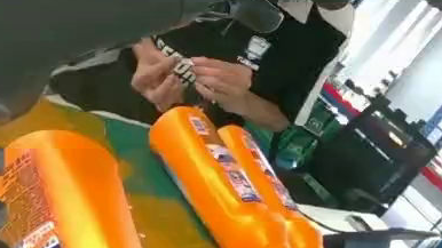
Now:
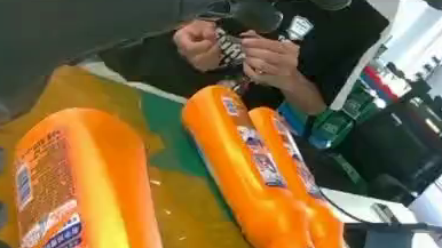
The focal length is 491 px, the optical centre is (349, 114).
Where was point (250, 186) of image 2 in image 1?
[226, 203]
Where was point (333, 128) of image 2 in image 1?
[298, 148]
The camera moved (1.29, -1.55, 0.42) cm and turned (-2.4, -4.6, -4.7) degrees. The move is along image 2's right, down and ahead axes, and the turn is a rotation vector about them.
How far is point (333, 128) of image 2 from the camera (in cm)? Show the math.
Match in image 1: (298, 148)
Lens distortion: small
Without the rotation = (298, 148) rotated by (2.4, 4.6, 4.7) degrees = (336, 125)
Disparity in x = 336 − 333 = 3 px, too small to triangulate
Estimated depth ≈ 246.5 cm
